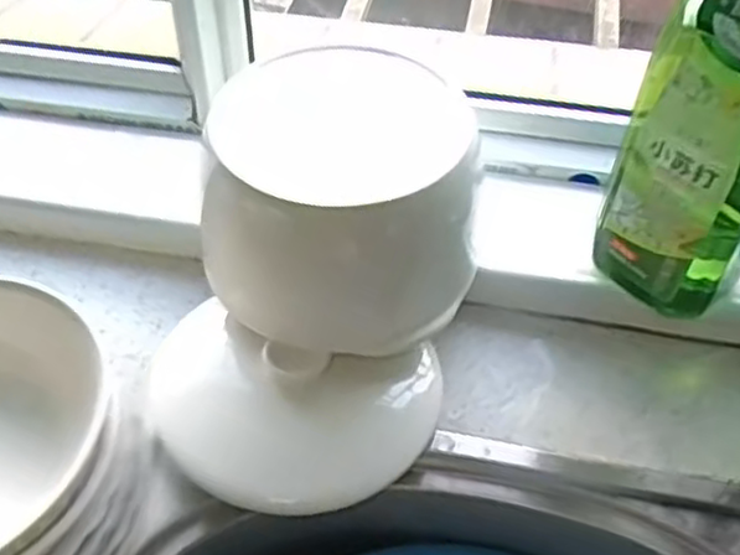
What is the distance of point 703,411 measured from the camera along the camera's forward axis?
21.95 inches

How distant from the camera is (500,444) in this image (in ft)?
1.751

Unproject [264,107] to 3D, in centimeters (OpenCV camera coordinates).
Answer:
(-6.6, -10.7, 51.7)

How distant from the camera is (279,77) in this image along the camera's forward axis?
1.751 ft

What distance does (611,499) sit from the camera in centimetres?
52.8

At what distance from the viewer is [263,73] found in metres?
0.533

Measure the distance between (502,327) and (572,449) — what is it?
10.1cm

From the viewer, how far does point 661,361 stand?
58.0 centimetres

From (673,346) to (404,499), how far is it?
0.218m

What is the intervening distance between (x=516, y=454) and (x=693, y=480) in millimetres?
109

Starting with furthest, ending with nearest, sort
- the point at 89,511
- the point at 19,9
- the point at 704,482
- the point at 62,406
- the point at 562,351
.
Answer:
the point at 19,9 > the point at 562,351 > the point at 704,482 > the point at 62,406 > the point at 89,511

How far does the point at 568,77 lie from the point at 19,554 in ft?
1.820

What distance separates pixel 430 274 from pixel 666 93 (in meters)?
0.171

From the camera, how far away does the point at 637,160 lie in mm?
496

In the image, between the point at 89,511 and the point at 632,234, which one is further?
the point at 632,234

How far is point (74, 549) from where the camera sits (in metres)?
0.391

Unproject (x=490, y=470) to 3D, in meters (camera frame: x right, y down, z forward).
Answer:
(0.076, 0.122, 0.529)

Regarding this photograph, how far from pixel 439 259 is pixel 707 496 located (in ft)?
0.715

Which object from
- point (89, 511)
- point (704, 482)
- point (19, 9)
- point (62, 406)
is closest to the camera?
point (89, 511)

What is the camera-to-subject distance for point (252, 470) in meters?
0.526

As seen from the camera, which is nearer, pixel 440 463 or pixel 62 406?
pixel 62 406

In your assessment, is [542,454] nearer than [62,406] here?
No

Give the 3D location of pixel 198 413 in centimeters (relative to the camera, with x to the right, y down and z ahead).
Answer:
(-11.2, 8.9, 53.6)
